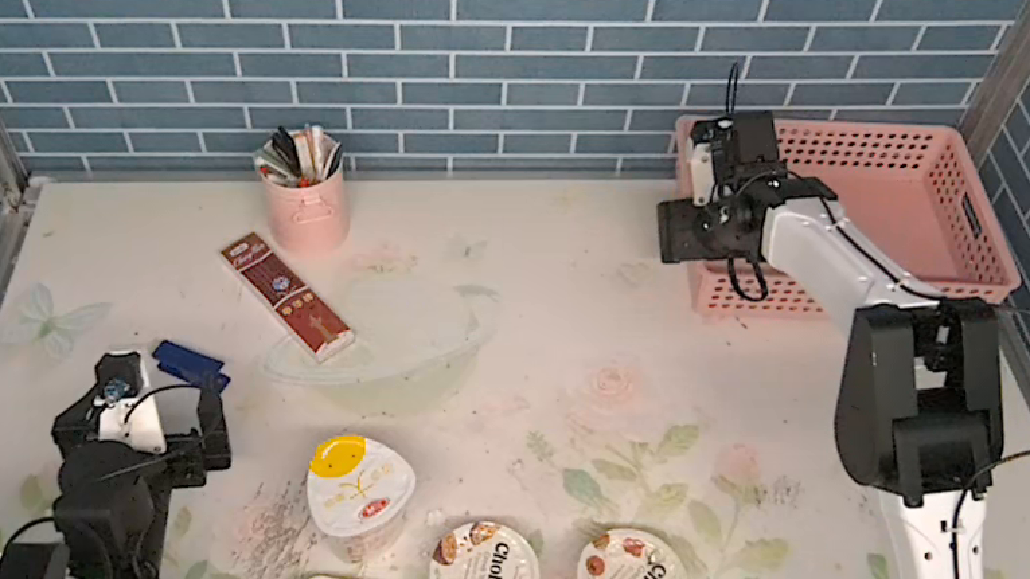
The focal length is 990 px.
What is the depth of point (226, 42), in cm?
111.2
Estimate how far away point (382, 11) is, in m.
1.085
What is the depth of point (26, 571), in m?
0.503
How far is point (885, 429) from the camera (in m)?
0.663
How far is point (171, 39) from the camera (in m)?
1.112
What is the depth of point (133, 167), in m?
1.269
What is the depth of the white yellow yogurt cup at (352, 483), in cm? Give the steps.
Opposite edges: (316, 518), (387, 448)
Physical size ~ 8.5 cm
Size in pixels = sqrt((387 - 316)**2 + (518 - 448)**2) = 100 px
Depth = focal length * physical size / size in pixels = 990 * 8.5 / 100 = 84.2 cm
